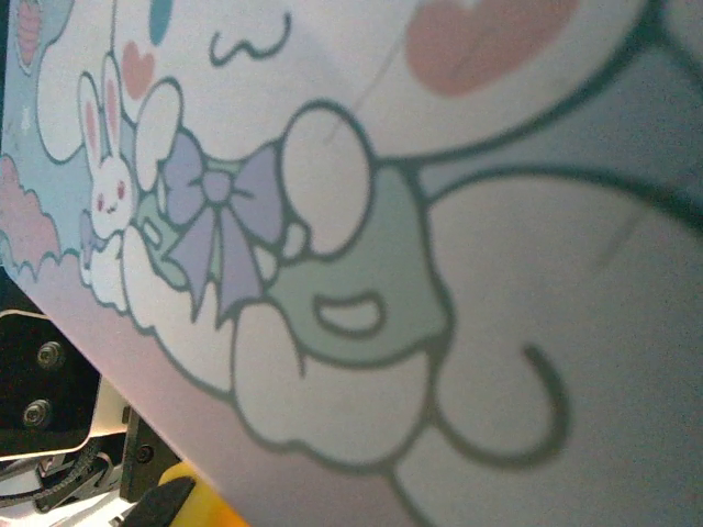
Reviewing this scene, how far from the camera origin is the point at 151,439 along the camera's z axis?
6.44 inches

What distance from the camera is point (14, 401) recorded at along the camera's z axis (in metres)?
0.13

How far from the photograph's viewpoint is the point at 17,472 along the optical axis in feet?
0.68

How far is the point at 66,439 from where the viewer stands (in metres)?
0.14

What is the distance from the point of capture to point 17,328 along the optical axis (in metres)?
0.13

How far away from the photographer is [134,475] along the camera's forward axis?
0.16 meters

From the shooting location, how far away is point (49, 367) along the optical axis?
138 millimetres

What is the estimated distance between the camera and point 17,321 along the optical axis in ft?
0.42

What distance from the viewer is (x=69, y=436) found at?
0.466ft
